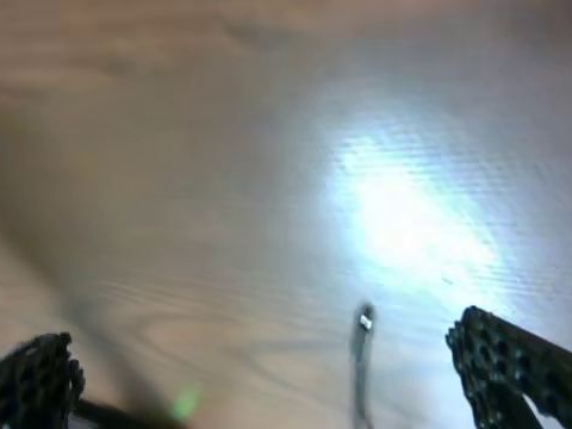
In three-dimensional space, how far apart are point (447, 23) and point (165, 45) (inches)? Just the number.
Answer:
5.0
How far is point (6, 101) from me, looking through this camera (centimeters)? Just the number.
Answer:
24.8
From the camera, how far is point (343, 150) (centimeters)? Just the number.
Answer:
18.5
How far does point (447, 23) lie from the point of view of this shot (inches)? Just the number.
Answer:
5.7
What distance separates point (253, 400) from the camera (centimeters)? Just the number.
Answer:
32.6
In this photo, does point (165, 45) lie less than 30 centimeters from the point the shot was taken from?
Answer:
Yes.
